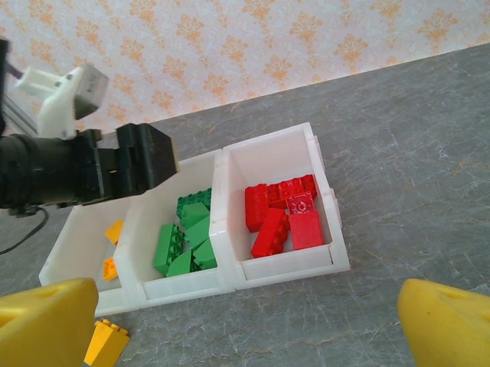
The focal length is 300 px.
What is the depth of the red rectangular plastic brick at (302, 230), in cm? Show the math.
Actual size ≈ 3.2 cm
Edges: (291, 232), (321, 228)
Size in pixels = √((321 − 291)² + (232 − 228)²) = 30 px
Depth = focal length × actual size / size in pixels = 300 × 3.2 / 30 = 32.0 cm
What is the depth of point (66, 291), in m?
0.079
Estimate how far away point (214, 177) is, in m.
0.368
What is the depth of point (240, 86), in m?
0.652
